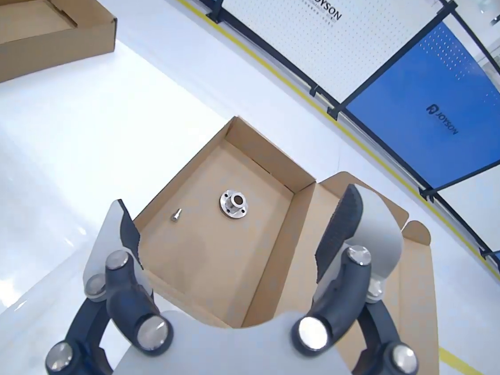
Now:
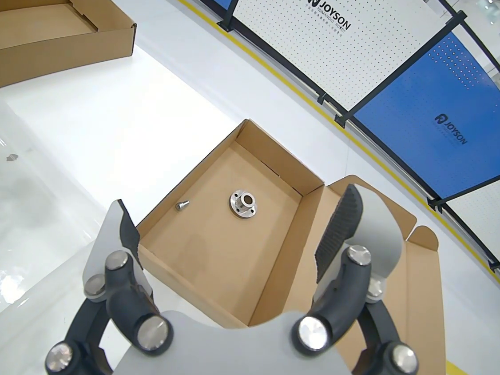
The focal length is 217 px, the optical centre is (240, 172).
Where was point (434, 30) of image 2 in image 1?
[426, 20]
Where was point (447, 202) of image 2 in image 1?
[439, 192]
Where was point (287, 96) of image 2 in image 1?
[279, 89]
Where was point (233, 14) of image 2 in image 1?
[222, 5]
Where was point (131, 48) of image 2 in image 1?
[113, 43]
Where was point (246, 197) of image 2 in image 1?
[236, 197]
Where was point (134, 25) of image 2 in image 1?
[114, 19]
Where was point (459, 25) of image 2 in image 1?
[450, 14]
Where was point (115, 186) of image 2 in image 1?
[98, 191]
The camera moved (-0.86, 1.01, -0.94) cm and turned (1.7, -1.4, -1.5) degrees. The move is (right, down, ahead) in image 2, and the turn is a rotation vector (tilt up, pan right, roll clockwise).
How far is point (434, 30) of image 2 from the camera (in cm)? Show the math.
Same point in image 1: (426, 20)
Lens distortion: too large to triangulate
Depth by eye ≈ 119.8 cm
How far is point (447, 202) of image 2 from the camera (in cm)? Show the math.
Same point in image 1: (439, 192)
Lens distortion: too large to triangulate
Depth by eye ≈ 189.8 cm
